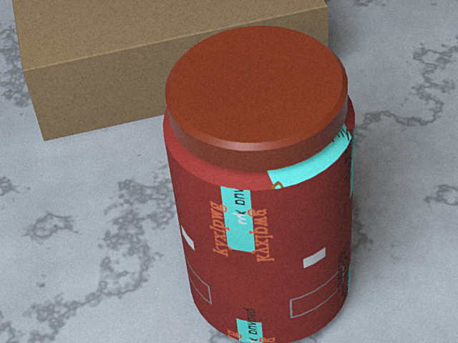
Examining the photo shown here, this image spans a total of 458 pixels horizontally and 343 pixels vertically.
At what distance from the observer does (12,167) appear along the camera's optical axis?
53.3 centimetres

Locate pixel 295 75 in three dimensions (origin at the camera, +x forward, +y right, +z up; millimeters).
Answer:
(372, 25, 37)

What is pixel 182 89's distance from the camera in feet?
1.217

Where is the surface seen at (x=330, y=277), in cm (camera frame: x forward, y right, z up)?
(41.9, 4.3, -4.6)

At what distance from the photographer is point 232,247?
1.277 feet

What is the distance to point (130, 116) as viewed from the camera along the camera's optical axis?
1.793 feet

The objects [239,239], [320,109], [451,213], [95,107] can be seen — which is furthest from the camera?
[95,107]

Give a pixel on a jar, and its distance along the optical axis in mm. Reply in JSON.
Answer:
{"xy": [262, 180], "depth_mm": 360}

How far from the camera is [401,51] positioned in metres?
0.574

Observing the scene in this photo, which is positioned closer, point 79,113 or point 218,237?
point 218,237

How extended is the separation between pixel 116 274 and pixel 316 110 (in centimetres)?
16.6

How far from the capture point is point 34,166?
0.533 metres

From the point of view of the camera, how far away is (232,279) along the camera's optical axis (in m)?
0.406

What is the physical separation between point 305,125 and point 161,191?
0.572 ft

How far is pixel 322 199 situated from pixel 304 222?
12mm

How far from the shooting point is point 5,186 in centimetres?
52.4

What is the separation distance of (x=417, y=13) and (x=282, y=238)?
0.263 m

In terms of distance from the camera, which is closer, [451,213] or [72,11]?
[451,213]
